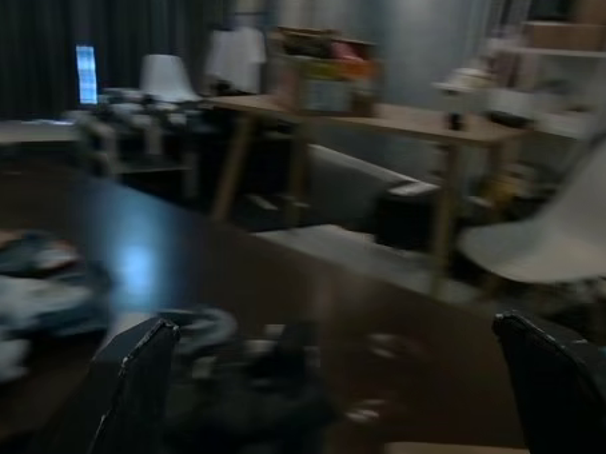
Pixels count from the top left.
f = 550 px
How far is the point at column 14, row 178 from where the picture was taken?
34.4 in.

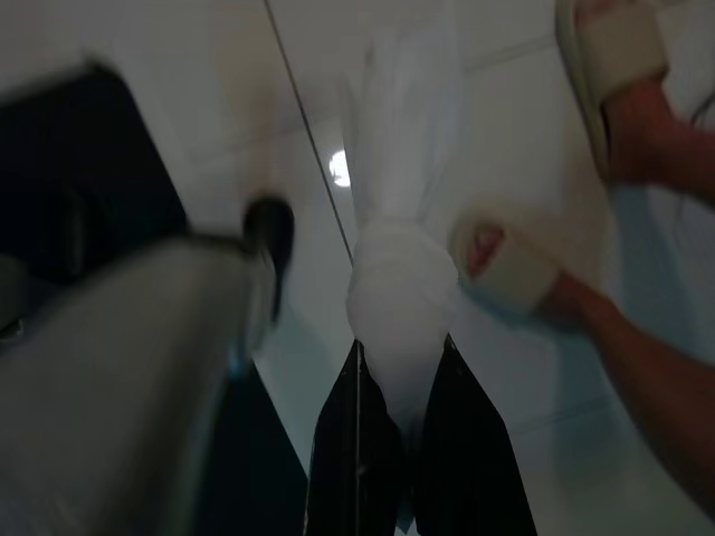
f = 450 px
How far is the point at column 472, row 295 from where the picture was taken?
26.4 in.

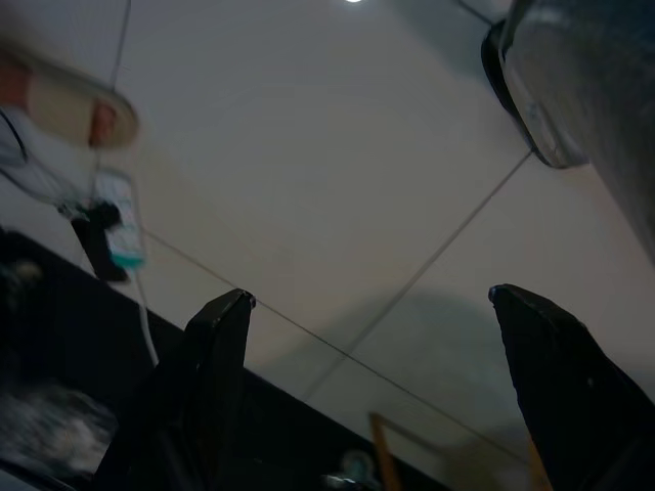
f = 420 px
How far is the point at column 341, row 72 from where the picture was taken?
22.7 in.

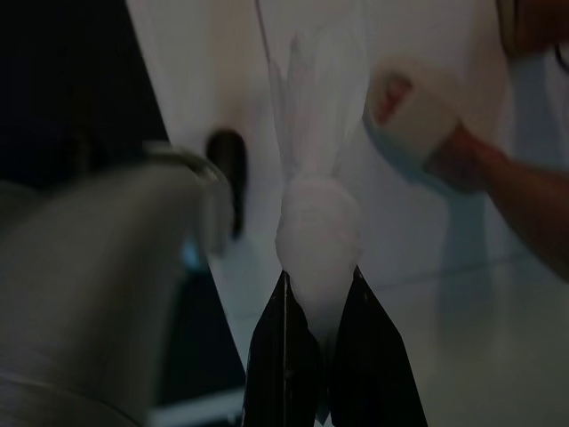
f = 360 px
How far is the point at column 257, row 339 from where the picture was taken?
2.9 in.

